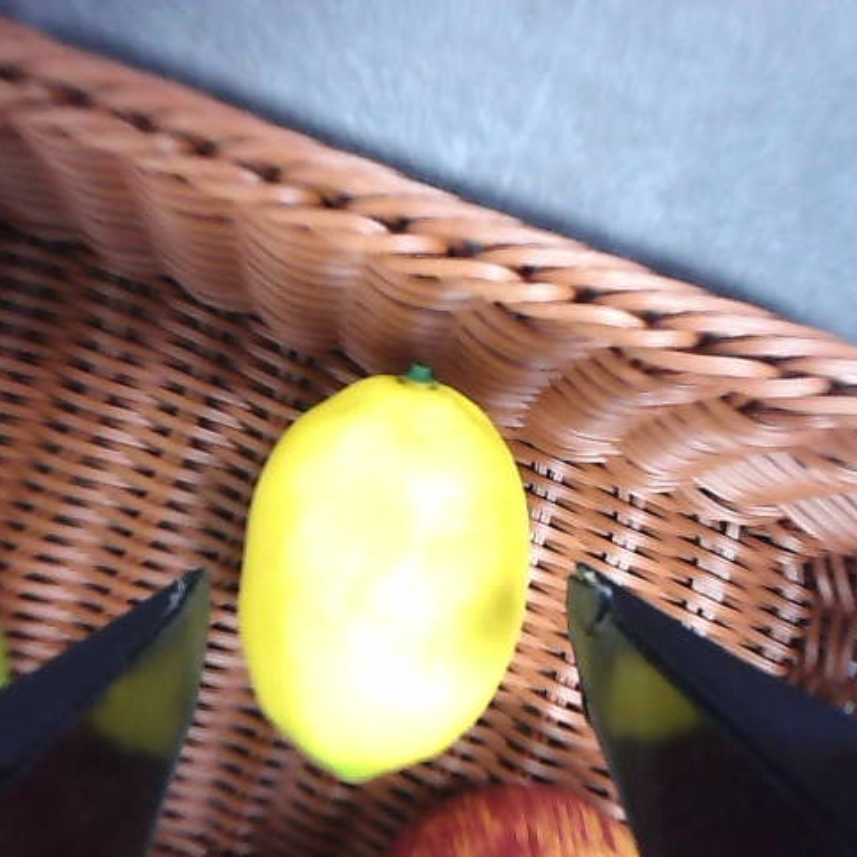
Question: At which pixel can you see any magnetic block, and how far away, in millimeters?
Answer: Not in the image.

Question: Give a pixel on a lemon, and its distance along the optical axis in millimeters.
Answer: [381, 575], 141 mm

